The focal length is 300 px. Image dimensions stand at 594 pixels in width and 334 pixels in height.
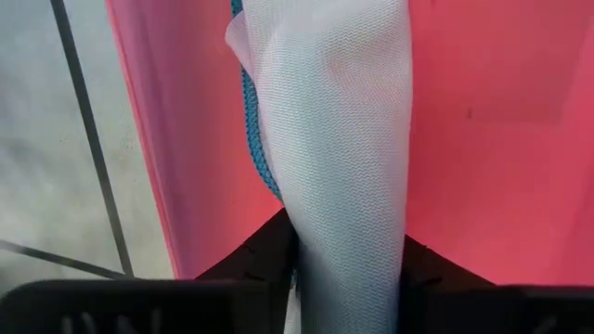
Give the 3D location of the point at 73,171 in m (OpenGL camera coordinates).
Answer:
(-1.084, -0.007, -1.428)

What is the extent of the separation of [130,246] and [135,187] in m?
0.36

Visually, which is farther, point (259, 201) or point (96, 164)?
point (96, 164)

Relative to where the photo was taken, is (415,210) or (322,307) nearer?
(322,307)

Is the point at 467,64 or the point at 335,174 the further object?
the point at 467,64

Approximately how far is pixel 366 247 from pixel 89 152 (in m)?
1.60

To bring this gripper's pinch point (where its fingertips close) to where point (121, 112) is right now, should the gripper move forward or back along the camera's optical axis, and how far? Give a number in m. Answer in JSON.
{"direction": "forward", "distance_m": 1.071}

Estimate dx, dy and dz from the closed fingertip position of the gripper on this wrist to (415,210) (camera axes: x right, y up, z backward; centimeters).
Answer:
(4.2, 0.1, -2.5)

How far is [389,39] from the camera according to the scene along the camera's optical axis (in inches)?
3.19

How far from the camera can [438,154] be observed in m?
0.12

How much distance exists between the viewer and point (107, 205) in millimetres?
1398

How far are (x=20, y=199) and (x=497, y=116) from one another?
2260mm

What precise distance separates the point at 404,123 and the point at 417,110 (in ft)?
0.14

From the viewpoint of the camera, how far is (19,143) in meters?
1.49

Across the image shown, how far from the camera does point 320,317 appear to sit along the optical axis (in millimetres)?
80

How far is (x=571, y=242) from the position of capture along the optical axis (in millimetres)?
118

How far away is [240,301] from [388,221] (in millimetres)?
49

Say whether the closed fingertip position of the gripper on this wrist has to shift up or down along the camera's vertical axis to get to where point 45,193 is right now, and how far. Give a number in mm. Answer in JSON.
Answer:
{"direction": "down", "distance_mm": 106}

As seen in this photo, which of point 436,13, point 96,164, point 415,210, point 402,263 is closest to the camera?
point 402,263

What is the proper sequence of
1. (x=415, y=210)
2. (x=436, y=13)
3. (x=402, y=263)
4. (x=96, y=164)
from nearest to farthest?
(x=402, y=263) < (x=436, y=13) < (x=415, y=210) < (x=96, y=164)

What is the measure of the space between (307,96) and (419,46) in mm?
62

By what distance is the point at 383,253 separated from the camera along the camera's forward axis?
0.252 ft

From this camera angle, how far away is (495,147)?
0.378ft

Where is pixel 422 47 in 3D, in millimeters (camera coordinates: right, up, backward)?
(46, 46, -111)

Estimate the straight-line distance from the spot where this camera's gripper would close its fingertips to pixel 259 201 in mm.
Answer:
50

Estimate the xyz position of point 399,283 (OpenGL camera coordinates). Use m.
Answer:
(0.024, -0.027, -0.071)

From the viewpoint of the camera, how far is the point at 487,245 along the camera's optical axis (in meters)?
0.13
